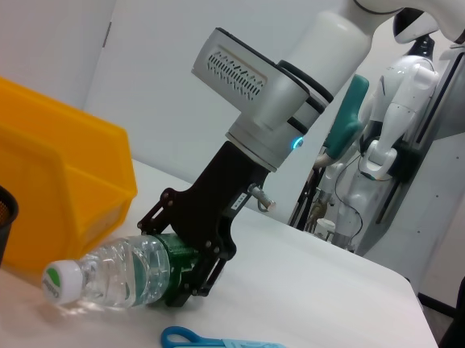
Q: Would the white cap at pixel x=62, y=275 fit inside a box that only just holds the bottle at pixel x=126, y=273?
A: yes
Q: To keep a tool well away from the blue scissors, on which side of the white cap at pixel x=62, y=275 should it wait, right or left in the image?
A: left
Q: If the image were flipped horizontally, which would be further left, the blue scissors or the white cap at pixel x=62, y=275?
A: the blue scissors
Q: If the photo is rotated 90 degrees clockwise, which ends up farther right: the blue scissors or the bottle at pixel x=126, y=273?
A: the bottle
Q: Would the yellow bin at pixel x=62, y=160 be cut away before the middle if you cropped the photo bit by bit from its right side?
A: no
